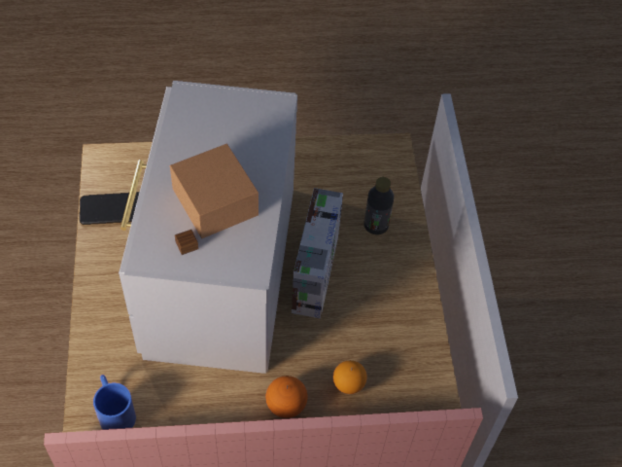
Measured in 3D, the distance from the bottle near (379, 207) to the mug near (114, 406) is 65 cm.
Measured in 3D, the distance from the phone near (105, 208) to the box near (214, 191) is 50 cm.
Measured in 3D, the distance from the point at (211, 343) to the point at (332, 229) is 32 cm.
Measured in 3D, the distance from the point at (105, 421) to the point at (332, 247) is 54 cm.
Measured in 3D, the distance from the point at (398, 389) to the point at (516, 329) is 105 cm.
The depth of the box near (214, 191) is 161 cm.
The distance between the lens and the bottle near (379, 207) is 195 cm.
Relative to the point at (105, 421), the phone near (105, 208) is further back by 33 cm.
